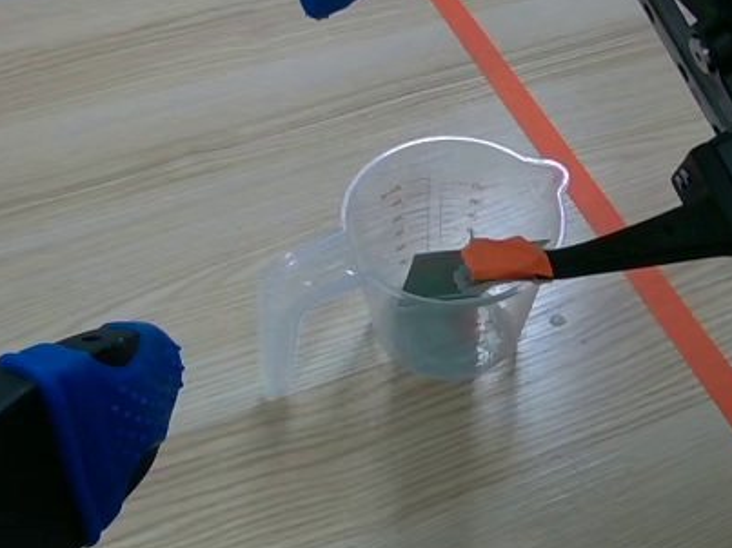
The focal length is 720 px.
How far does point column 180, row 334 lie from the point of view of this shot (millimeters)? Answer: 371
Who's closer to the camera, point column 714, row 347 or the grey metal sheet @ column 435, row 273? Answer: grey metal sheet @ column 435, row 273
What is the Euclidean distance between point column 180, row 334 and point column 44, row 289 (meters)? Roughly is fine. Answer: 0.08
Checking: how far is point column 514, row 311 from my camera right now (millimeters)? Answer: 310
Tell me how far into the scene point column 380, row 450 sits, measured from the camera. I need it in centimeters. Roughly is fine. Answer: 33
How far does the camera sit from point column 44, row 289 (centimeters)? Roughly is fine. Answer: 39
